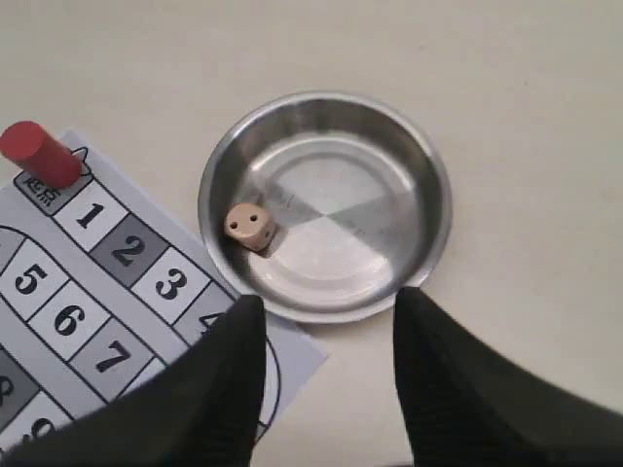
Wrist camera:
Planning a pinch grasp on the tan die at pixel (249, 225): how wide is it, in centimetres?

Edge to edge, the tan die at pixel (249, 225) spans 4.0 centimetres.

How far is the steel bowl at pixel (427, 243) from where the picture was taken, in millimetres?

The distance between the lens and the steel bowl at pixel (427, 243) is 345 millimetres.

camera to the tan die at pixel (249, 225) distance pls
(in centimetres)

The tan die at pixel (249, 225) appears at a camera distance of 35.2 centimetres.

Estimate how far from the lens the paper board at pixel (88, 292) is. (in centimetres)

The distance between the lens and the paper board at pixel (88, 292) is 36.5 centimetres.

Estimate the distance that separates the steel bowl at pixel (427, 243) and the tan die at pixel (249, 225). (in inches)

The direct distance between the steel bowl at pixel (427, 243) and the tan die at pixel (249, 225) works out to 5.1 inches.

